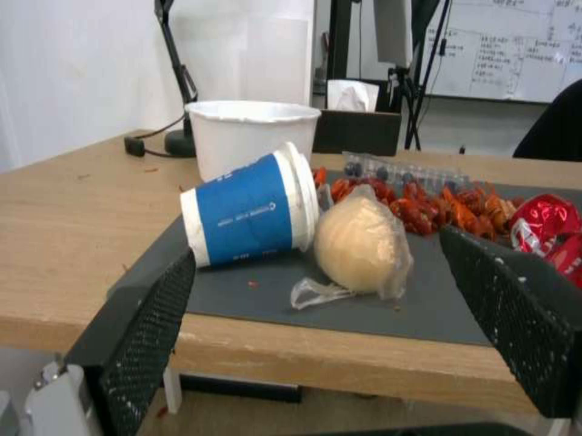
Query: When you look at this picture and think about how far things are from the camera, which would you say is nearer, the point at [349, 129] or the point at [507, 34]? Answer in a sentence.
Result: Of the two, the point at [349, 129] and the point at [507, 34], the one nearest the camera is the point at [349, 129].
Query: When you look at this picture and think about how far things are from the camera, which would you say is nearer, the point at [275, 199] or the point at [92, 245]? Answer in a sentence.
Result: Of the two, the point at [275, 199] and the point at [92, 245], the one nearest the camera is the point at [275, 199].
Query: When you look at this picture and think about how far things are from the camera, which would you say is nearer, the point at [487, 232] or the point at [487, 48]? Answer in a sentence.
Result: Of the two, the point at [487, 232] and the point at [487, 48], the one nearest the camera is the point at [487, 232].
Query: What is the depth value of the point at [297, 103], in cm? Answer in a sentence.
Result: The camera is separated from the point at [297, 103] by 76.8 cm.
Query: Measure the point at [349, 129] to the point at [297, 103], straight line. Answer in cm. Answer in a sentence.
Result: The real-world distance between the point at [349, 129] and the point at [297, 103] is approximately 15.2 cm.
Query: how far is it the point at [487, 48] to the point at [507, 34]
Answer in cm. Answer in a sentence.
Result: Between the point at [487, 48] and the point at [507, 34], the distance is 14.7 cm.
